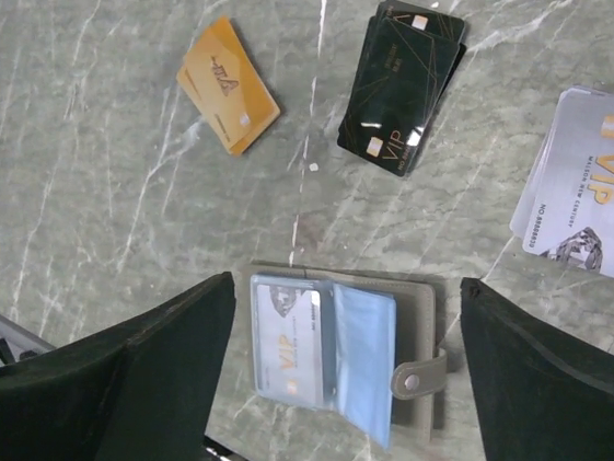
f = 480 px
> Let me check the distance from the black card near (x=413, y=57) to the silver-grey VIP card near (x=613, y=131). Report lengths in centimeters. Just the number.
12.1
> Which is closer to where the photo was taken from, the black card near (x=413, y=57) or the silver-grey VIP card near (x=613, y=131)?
silver-grey VIP card
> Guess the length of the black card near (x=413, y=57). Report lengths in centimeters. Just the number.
8.5
